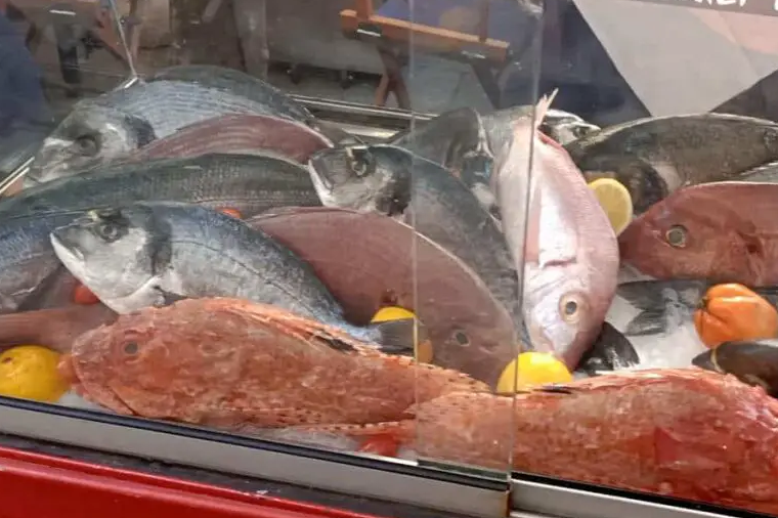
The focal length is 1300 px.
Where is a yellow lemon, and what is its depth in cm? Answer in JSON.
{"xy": [532, 373], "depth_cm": 110.8}
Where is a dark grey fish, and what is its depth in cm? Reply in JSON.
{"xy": [190, 263], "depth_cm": 119.5}
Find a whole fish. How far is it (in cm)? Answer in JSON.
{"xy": [246, 368], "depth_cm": 114.6}
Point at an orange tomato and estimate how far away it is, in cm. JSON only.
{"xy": [735, 315], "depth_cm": 118.0}
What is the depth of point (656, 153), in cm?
132.9
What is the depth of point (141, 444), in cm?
115.4
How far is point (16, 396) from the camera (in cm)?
118.6
